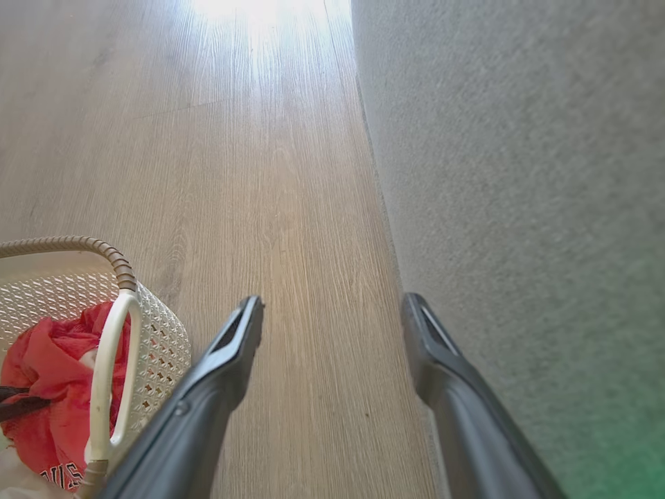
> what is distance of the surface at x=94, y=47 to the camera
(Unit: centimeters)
about 70 cm
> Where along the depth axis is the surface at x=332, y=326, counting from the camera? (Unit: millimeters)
about 371 mm
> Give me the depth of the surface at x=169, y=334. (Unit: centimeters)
about 32 cm
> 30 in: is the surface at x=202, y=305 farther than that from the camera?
no
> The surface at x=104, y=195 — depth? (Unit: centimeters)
about 50 cm
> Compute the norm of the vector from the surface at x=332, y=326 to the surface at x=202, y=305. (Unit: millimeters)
about 157 mm
